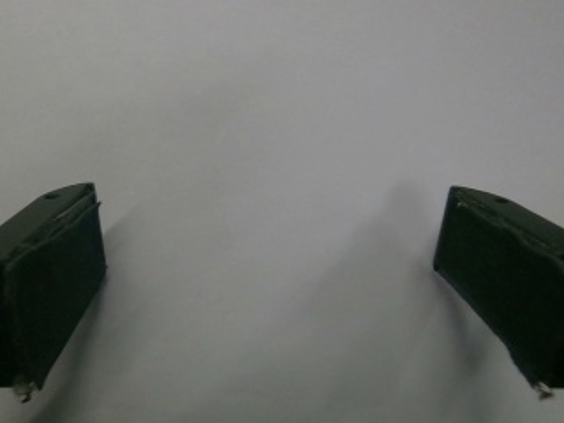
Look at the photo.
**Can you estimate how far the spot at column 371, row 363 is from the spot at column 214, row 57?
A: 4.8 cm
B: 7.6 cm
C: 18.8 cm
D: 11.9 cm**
D

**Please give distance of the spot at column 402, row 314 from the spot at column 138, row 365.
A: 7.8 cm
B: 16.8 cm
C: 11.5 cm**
A

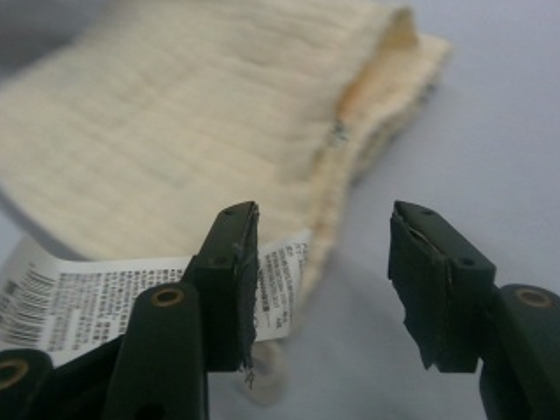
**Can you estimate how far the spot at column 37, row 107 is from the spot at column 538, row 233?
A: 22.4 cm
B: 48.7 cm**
A

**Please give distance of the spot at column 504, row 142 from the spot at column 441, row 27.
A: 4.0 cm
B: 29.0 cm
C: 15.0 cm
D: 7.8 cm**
D

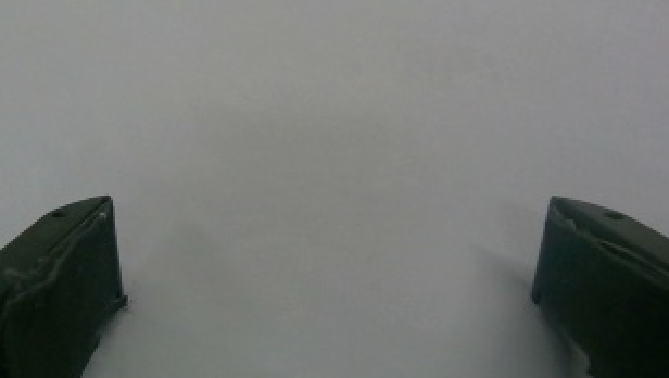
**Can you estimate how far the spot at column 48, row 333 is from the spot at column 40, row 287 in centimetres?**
0.7 cm

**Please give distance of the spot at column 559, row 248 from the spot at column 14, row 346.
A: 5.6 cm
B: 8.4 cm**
B

